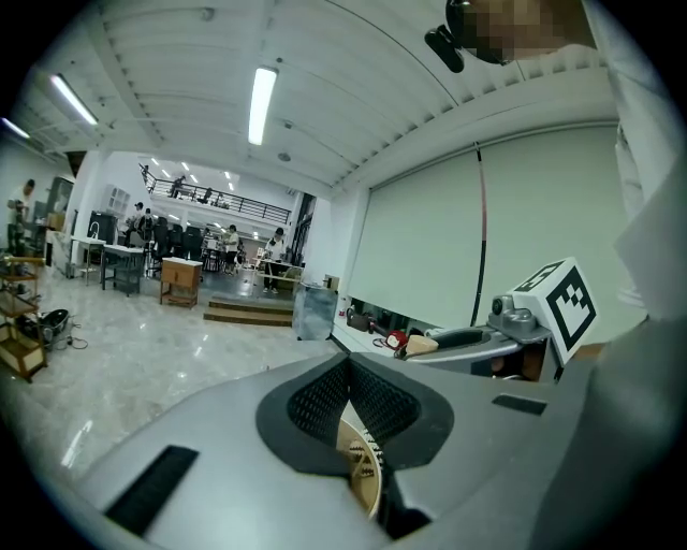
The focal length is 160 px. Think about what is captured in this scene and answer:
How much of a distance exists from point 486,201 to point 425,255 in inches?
29.73

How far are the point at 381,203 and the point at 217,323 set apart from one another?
114.52 inches

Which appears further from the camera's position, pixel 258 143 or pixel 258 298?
pixel 258 298

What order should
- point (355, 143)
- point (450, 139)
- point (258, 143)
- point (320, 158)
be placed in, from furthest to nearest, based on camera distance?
1. point (320, 158)
2. point (355, 143)
3. point (258, 143)
4. point (450, 139)

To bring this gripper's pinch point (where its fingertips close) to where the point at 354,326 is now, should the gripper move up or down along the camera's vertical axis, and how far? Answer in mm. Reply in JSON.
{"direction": "down", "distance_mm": 605}

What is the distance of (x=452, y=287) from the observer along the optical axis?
1266 millimetres

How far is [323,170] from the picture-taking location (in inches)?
103.84

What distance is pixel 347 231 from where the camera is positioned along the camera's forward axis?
8.292 ft

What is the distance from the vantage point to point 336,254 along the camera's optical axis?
270.1 centimetres

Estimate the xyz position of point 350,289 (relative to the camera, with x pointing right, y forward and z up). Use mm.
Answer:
(82, 2446, -230)

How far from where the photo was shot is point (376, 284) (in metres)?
2.039

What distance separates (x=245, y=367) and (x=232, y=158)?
10.819 feet

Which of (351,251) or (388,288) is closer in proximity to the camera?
(388,288)

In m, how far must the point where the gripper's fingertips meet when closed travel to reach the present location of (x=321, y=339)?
2.404

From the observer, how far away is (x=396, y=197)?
6.488 ft

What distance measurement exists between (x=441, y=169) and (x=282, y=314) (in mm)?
3160

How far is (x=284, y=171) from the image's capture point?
2.703 meters

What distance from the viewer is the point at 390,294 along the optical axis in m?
1.830

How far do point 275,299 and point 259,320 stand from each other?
88.1cm

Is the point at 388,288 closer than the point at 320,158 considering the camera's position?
Yes

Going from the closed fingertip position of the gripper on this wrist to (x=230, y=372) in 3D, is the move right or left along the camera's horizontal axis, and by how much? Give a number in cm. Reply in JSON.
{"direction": "left", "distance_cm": 101.1}

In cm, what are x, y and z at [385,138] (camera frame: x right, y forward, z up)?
(51.6, 166.6, 172.9)

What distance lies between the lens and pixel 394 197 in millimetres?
2016

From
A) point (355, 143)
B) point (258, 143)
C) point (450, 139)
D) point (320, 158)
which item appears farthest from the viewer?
point (320, 158)

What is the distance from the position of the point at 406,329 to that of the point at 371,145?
7.765 feet

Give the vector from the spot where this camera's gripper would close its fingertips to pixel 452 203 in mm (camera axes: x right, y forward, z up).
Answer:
(1030, 1221, 740)

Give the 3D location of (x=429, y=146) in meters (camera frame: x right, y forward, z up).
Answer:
(0.904, 1.349, 1.366)
